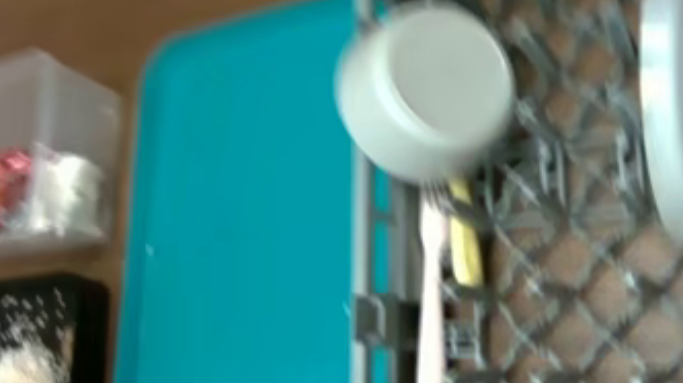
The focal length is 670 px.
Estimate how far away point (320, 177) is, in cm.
57.0
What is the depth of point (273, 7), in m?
0.618
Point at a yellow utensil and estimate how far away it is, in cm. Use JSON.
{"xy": [464, 242], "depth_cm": 45.4}
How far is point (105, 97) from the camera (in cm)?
68.6
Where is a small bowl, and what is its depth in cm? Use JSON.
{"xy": [423, 93], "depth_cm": 40.4}
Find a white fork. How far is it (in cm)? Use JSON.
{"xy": [433, 318], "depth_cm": 46.1}
